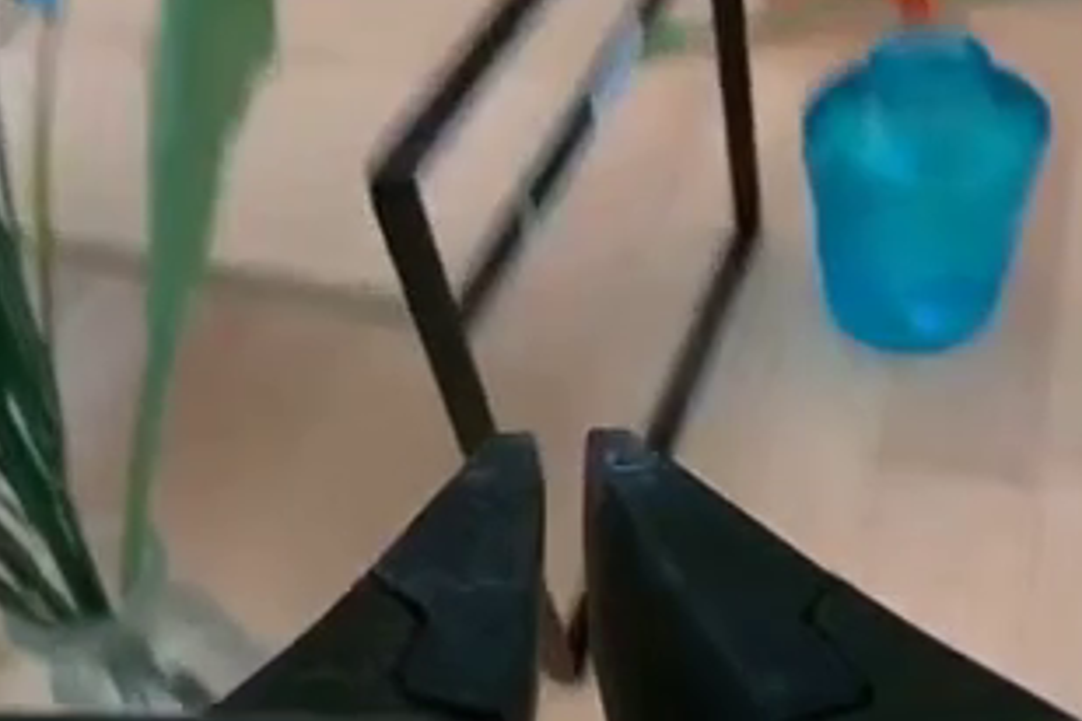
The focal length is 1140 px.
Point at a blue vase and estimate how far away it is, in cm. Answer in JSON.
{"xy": [922, 124], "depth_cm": 33.5}
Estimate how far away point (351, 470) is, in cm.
40.0
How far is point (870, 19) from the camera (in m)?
0.532
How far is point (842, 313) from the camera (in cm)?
39.1
